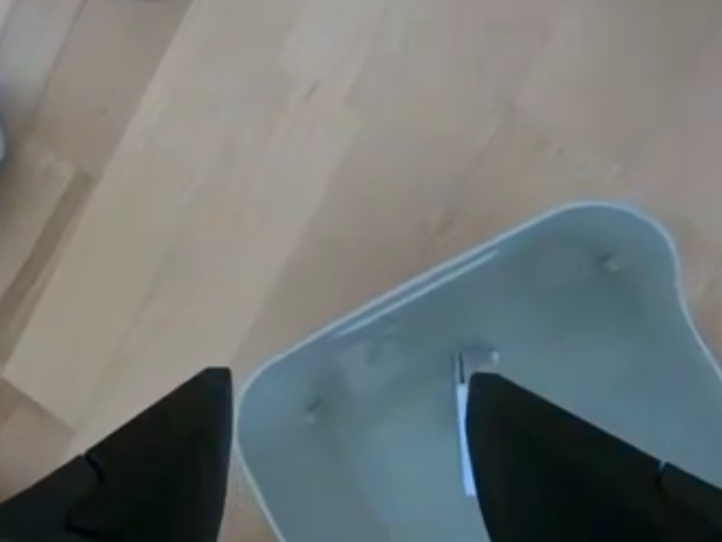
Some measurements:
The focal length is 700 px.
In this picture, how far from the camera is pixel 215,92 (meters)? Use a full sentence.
Pixel 215,92 lies at roughly 0.298m from the camera.

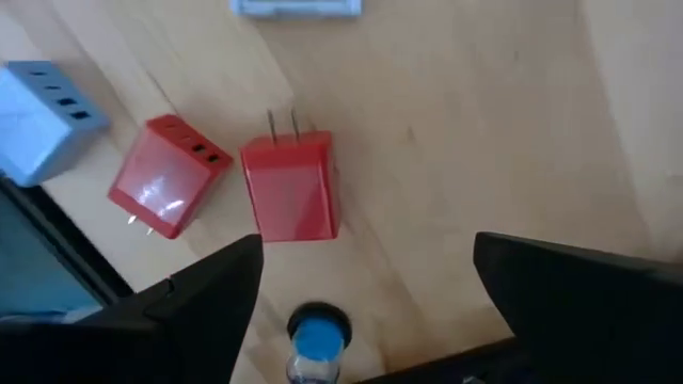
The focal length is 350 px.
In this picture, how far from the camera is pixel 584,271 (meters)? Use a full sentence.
Pixel 584,271 lies at roughly 0.069m from the camera.

